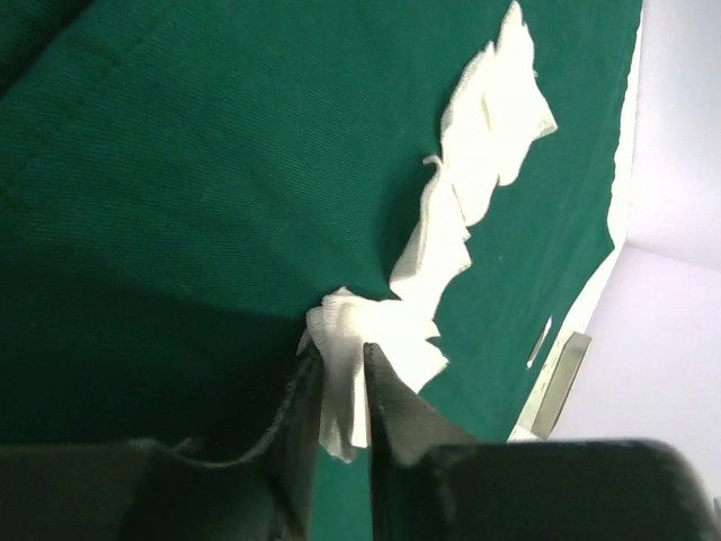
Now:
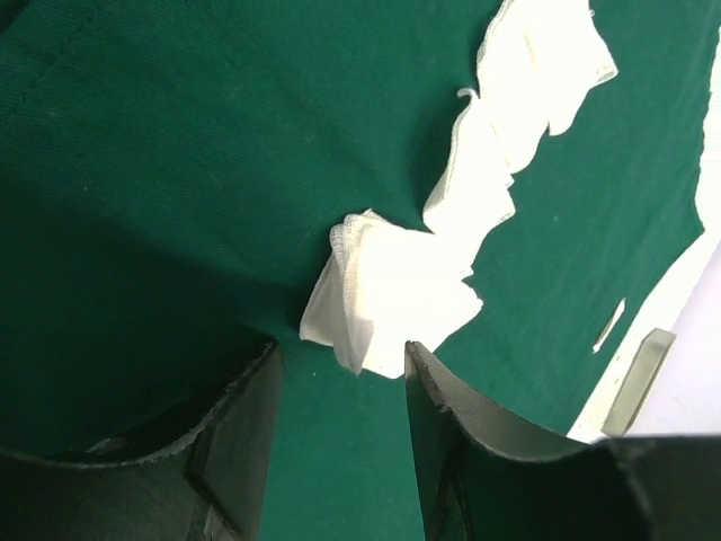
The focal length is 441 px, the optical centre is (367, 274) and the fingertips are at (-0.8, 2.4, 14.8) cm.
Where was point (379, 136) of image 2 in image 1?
[351, 215]
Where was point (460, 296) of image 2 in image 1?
[423, 353]
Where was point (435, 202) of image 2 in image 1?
[405, 274]
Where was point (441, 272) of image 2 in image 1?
[408, 337]
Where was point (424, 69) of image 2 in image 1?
[394, 141]
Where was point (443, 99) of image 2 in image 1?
[410, 168]
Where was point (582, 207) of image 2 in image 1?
[522, 245]
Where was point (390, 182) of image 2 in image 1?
[360, 256]
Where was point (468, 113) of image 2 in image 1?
[436, 186]
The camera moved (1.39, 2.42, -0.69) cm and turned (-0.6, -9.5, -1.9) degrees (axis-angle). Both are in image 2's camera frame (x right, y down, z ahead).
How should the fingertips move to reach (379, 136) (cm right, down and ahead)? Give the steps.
Same point in image 1: (351, 215)
Lens distortion: small
Corrected for the turn = (351, 215) rotated by (0.6, 9.5, 1.9) degrees = (427, 211)
Parallax in y = 211 - 136 = 75 px
Pixels from centre = 211 - 274 = -63 px
Depth = (focal length * move down - pixels from centre * move ahead) / parallax = (441 * 2.42 - (-63) * (-0.69)) / 75 = (1067.22 - 43.47) / 75 = 1023.75 / 75 = 13.7 cm
Right of the camera = (x - centre x) * depth / focal length = (379 - 367) * 13.7 / 441 = 0.4 cm
Down from the camera = (y - centre y) * depth / focal length = (136 - 274) * 13.7 / 441 = -4.3 cm
Offset = (right, down, depth) - fingertips = (0.4, -4.3, 13.7) - (-0.8, 2.4, 14.8) = (1.2, -6.7, -1.1) cm
Is that point where the fingertips would close? no
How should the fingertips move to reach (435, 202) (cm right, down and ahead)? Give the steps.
Same point in image 1: (405, 274)
Lens distortion: small
Corrected for the turn = (405, 274) rotated by (0.6, 9.5, 1.9) degrees = (480, 272)
Parallax in y = 272 - 202 = 70 px
Pixels from centre = 272 - 274 = -2 px
Depth = (focal length * move down - pixels from centre * move ahead) / parallax = (441 * 2.42 - (-2) * (-0.69)) / 70 = (1067.22 - 1.38) / 70 = 1065.84 / 70 = 15.2 cm
Right of the camera = (x - centre x) * depth / focal length = (435 - 367) * 15.2 / 441 = 2.3 cm
Down from the camera = (y - centre y) * depth / focal length = (202 - 274) * 15.2 / 441 = -2.5 cm
Offset = (right, down, depth) - fingertips = (2.3, -2.5, 15.2) - (-0.8, 2.4, 14.8) = (3.1, -4.9, 0.4) cm
Is that point where the fingertips would close? no
